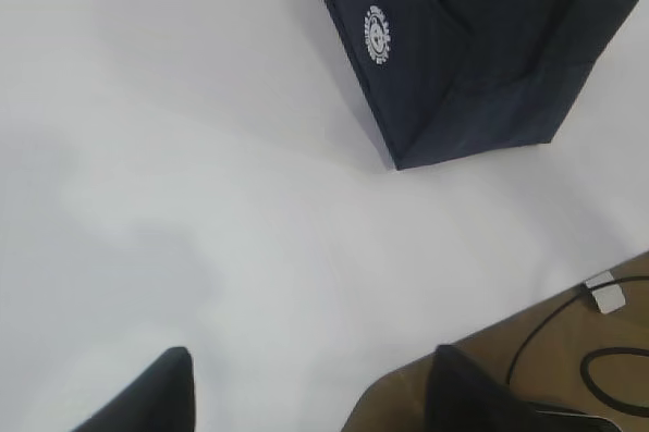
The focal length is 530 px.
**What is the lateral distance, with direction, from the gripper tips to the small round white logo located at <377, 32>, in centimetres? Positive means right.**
+5

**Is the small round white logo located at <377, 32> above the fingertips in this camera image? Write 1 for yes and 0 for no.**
1

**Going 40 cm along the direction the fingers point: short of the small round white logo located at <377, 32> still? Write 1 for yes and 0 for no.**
0

